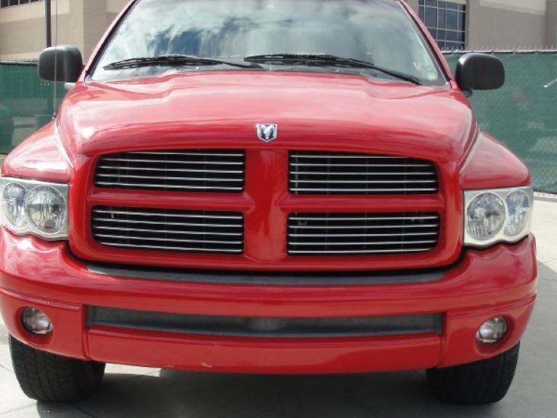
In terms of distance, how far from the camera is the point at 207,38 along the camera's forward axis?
435 centimetres

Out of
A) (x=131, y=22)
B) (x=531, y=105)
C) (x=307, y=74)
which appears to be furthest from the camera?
(x=531, y=105)

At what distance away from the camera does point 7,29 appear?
42574 millimetres

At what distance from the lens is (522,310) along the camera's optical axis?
3314mm

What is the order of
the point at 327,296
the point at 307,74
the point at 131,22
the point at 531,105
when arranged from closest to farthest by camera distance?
1. the point at 327,296
2. the point at 307,74
3. the point at 131,22
4. the point at 531,105

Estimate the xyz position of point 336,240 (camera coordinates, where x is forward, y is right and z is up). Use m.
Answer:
(3.15, 0.22, -0.12)

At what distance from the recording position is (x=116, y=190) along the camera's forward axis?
3.13m

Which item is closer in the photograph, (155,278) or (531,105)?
(155,278)

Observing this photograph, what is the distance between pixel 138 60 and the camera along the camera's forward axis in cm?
424

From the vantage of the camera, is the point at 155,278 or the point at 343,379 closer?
the point at 155,278

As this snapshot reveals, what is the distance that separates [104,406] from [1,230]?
100 cm

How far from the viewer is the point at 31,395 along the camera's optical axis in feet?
12.4

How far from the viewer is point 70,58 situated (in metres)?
4.69

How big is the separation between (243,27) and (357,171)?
1.60 metres

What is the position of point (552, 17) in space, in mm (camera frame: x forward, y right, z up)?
(58229, 18882, 13189)

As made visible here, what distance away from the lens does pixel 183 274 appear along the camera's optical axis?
10.2ft

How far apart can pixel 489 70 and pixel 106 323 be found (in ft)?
8.69

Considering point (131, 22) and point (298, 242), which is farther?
point (131, 22)

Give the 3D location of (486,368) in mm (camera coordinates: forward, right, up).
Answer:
(3720, 920, -709)

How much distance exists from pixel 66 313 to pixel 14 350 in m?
0.66

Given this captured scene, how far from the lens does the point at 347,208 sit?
3.11 metres

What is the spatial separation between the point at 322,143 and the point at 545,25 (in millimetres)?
59915

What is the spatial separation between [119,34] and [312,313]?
2323 millimetres
